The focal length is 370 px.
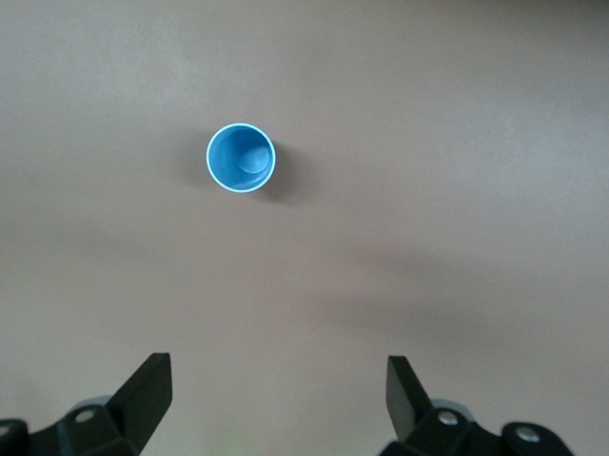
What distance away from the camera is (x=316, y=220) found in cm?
54.7

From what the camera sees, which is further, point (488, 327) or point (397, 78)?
point (488, 327)

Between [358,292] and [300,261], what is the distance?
0.103m

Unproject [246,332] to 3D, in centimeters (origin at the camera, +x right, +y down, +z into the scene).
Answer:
(-9.5, 16.3, 58.5)

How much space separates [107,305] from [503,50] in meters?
0.690

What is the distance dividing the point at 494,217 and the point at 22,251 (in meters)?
0.712

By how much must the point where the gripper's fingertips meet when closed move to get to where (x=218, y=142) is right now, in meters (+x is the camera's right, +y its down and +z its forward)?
(-0.094, -0.163, 0.270)

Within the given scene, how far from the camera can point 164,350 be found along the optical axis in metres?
0.589

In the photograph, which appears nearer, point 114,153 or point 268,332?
point 114,153

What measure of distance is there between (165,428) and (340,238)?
1.454 feet

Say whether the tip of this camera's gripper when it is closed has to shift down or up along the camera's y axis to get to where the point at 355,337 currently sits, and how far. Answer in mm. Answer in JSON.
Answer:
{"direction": "down", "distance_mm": 114}

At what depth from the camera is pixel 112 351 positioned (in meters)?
0.588

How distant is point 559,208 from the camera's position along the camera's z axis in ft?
1.800

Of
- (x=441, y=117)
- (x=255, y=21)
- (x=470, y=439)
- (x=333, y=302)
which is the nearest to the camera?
(x=470, y=439)

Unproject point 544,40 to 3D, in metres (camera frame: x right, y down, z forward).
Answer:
(0.324, -0.258, 0.497)

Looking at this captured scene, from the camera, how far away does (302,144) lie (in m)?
0.523

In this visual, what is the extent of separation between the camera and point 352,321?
0.583 m

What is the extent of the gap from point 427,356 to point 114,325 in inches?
19.87

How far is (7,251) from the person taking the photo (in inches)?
21.59

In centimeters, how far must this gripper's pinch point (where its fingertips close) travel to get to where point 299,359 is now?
45.9

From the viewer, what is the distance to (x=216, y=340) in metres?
0.587

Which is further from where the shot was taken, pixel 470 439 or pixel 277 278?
pixel 277 278

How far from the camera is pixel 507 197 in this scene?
54.4cm

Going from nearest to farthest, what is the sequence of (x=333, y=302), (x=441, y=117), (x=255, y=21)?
(x=255, y=21) → (x=441, y=117) → (x=333, y=302)

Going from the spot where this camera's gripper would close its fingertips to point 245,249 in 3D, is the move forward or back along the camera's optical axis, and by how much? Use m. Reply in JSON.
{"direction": "forward", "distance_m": 0.391}

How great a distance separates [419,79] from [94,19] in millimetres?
442

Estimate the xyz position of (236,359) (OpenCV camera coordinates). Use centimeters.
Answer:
(-11.4, 21.1, 59.5)
